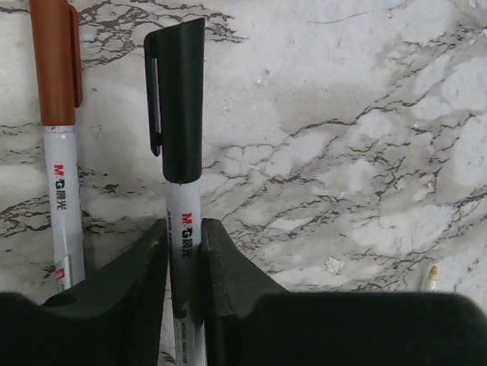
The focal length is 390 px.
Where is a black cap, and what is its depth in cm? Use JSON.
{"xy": [173, 44], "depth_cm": 9.5}
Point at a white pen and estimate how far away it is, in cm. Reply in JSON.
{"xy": [52, 13], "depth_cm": 11.7}
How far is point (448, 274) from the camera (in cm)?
22.6
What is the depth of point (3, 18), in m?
0.122
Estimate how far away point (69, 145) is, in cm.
12.7
